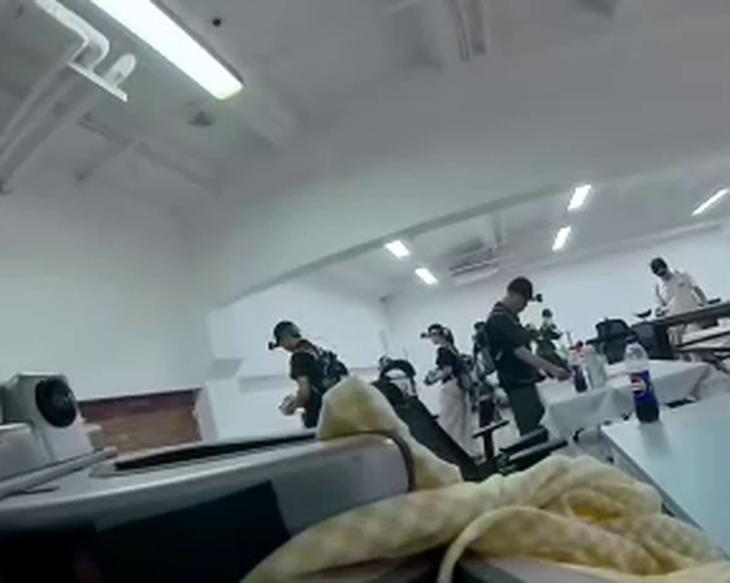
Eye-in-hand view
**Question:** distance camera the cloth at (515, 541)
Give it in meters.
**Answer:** approx. 0.09 m

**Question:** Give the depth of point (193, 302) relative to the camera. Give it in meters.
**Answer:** approx. 3.44 m

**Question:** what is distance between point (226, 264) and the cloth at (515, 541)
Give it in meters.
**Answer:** approx. 3.59 m

